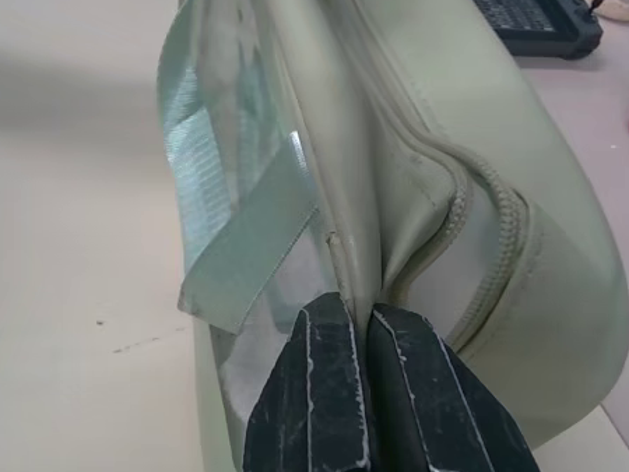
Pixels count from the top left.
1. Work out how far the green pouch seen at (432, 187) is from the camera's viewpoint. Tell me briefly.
I'd estimate 10.2 cm.
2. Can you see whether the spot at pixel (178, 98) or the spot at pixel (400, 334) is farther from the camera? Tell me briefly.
Probably the spot at pixel (178, 98).
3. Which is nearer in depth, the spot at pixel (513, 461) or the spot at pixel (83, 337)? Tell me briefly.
The spot at pixel (513, 461) is nearer.
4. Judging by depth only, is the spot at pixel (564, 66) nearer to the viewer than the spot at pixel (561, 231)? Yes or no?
no
